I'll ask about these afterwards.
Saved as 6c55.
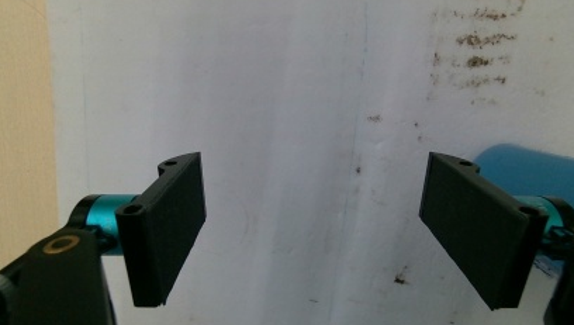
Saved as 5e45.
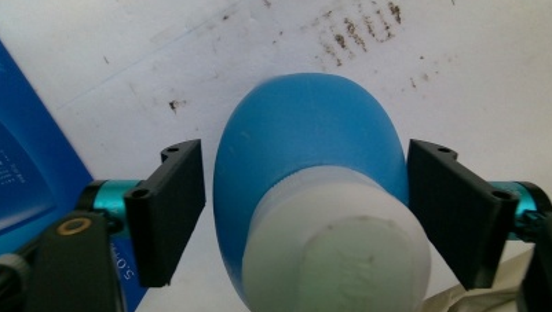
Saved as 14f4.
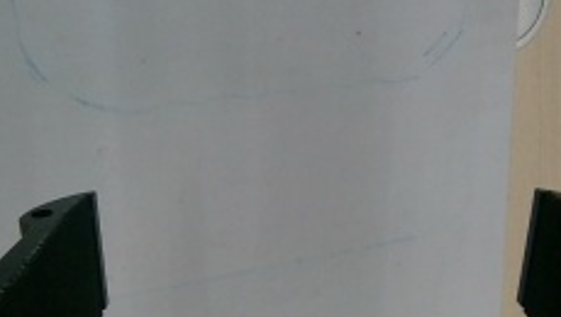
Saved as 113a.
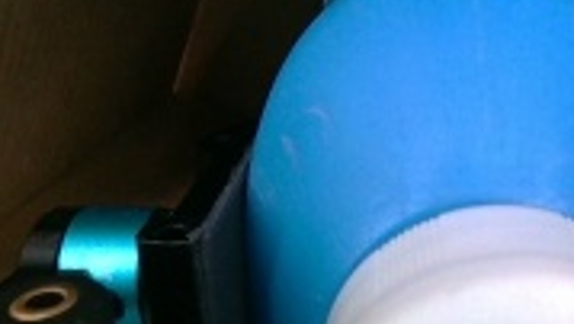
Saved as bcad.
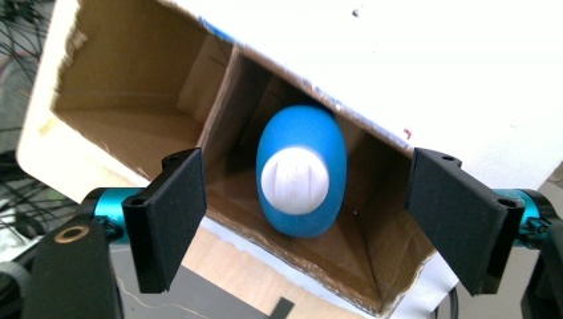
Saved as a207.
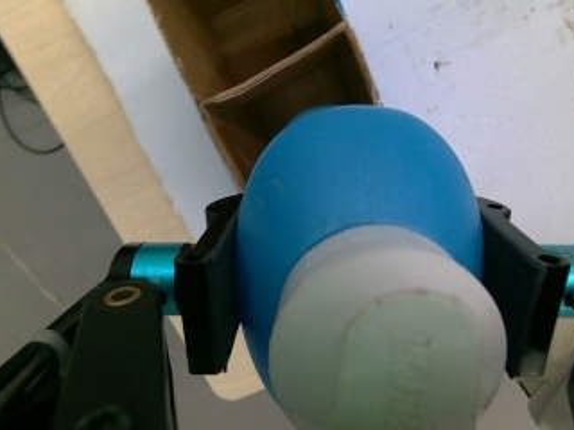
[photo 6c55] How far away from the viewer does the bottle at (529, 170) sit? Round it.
17 cm
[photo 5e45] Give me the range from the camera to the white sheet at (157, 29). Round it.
22 cm
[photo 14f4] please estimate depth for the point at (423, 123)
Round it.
24 cm
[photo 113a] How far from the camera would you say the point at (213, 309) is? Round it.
8 cm
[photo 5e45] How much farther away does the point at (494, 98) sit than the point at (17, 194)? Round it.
6 cm
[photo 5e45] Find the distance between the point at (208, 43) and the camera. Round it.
22 cm
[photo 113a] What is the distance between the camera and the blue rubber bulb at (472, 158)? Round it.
7 cm
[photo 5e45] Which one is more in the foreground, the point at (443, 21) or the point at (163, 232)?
the point at (163, 232)
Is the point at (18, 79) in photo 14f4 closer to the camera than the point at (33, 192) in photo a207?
yes
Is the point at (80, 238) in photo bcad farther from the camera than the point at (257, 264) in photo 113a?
no
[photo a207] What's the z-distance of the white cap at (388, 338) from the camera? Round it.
5 cm
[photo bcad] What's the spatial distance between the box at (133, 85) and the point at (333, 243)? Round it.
21 cm
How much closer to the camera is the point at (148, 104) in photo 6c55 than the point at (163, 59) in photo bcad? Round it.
7 cm
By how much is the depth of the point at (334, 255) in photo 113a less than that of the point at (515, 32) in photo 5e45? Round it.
15 cm
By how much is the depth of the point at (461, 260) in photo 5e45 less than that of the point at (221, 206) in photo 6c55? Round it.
12 cm
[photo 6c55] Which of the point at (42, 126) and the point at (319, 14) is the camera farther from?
the point at (42, 126)
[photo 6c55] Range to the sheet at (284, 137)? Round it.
19 cm
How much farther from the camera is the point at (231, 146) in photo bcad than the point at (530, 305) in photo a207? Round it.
21 cm
